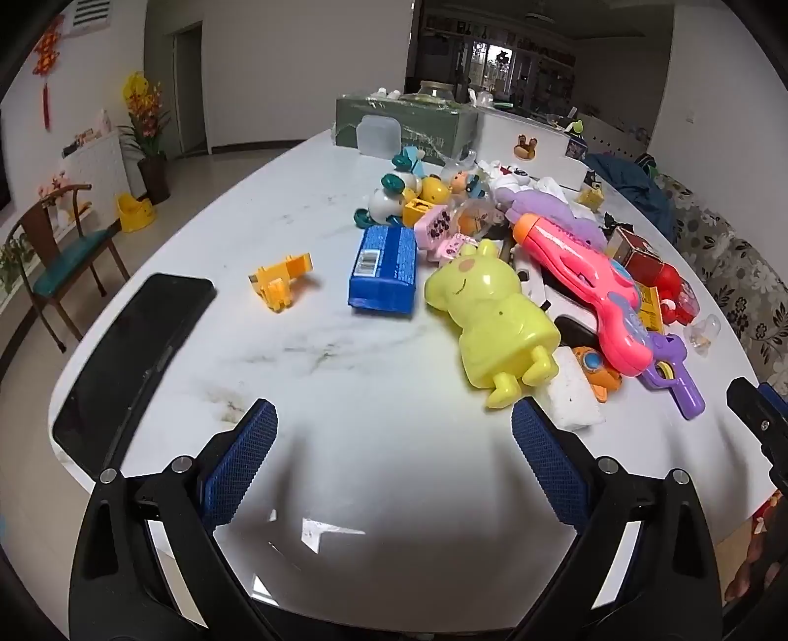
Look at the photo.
**Question:** Depth of the flat blue wrapper box from the viewer? Reply in plain English.
**Answer:** It's 7.5 in away.

**Question:** For my lab report, what is the width of the flat blue wrapper box? Reply in plain English.
**Answer:** 1.6 in wide.

**Question:** distance between the flat blue wrapper box near (383, 269) and the yellow pig toy near (488, 316)? Reply in plain English.
**Answer:** 3.0 in

**Question:** Quick one: depth of the yellow pig toy? Reply in plain English.
**Answer:** It's 5.7 in away.

